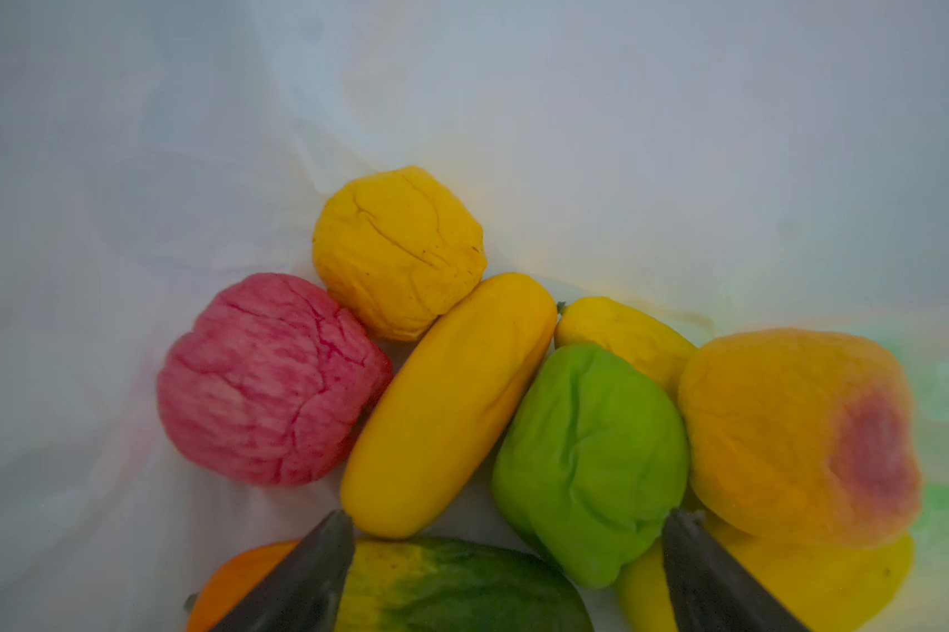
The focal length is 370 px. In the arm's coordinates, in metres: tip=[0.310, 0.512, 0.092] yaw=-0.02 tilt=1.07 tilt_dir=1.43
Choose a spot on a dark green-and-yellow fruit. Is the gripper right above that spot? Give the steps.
Dark green-and-yellow fruit: pixel (462, 592)
Where the gripper would land: (476, 542)
Offset right in the picture ≈ -0.005 m
Offset up in the picture ≈ -0.013 m
Picture right, in the arm's axes = (cos(yaw), sin(yaw)) = (cos(-0.02), sin(-0.02)) = (1.000, -0.020)
Picture up, in the arm's axes = (-sin(yaw), cos(yaw)) = (0.020, 1.000)
Move = offset right * picture right + offset up * picture up = -0.005 * (1.000, -0.020) + (-0.013) * (0.020, 1.000) = (-0.005, -0.013) m
New position = tip + move = (0.310, 0.512) + (-0.005, -0.013) = (0.305, 0.499) m
Distance to move = sqrt((-0.005)^2 + (-0.013)^2) = 0.014 m
Lined up (within 0.02 m)? 0.014 < 0.02, so yes
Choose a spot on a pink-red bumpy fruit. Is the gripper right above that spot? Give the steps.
Pink-red bumpy fruit: pixel (272, 378)
Where the gripper would land: (476, 542)
Offset right in the picture ≈ -0.071 m
Offset up in the picture ≈ 0.041 m
Picture right, in the arm's axes = (cos(yaw), sin(yaw)) = (cos(-0.02), sin(-0.02)) = (1.000, -0.020)
Picture up, in the arm's axes = (-sin(yaw), cos(yaw)) = (0.020, 1.000)
Move = offset right * picture right + offset up * picture up = -0.071 * (1.000, -0.020) + 0.041 * (0.020, 1.000) = (-0.070, 0.042) m
New position = tip + move = (0.310, 0.512) + (-0.070, 0.042) = (0.240, 0.554) m
Distance to move = sqrt((-0.070)^2 + 0.042^2) = 0.082 m
Lined up (within 0.02 m)? 0.082 >= 0.02, so no
